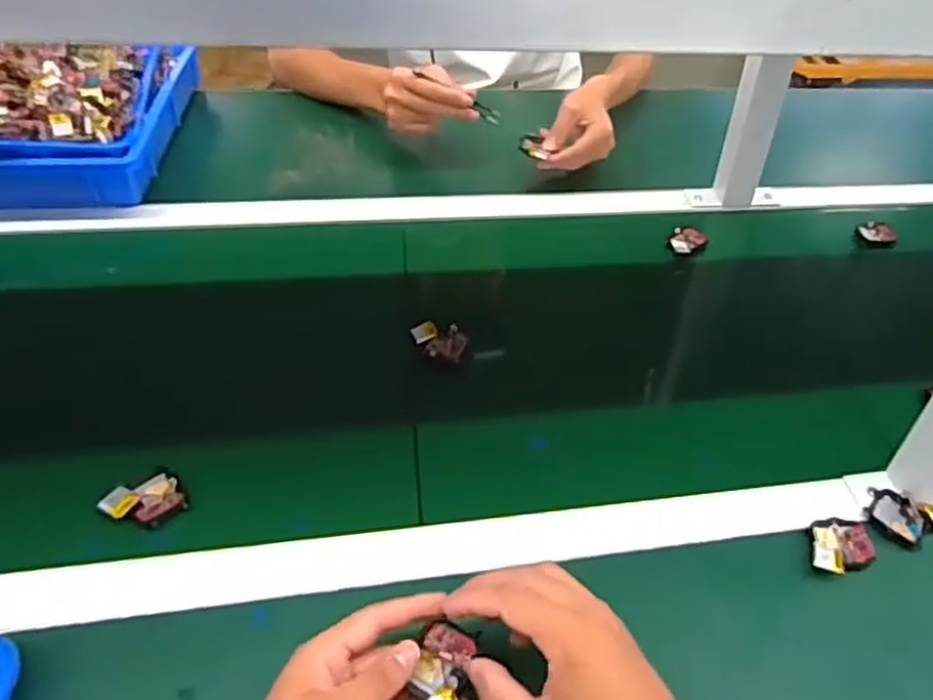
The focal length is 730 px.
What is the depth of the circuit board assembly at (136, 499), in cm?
53.7
